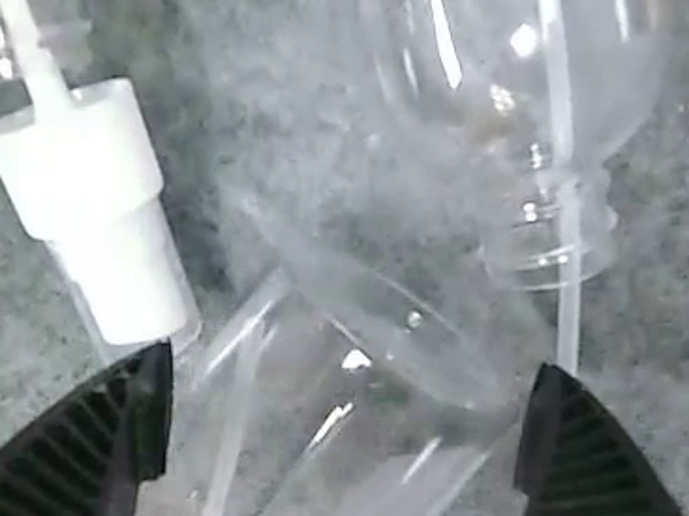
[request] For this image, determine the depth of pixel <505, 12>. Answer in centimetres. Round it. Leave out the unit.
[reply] 14
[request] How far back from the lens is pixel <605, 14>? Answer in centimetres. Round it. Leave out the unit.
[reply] 14
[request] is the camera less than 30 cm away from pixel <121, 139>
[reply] Yes.
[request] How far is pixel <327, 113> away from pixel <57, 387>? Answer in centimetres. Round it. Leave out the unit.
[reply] 7
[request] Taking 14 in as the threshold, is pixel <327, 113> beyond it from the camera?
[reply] No.
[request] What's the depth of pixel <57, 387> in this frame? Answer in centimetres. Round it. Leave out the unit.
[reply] 15
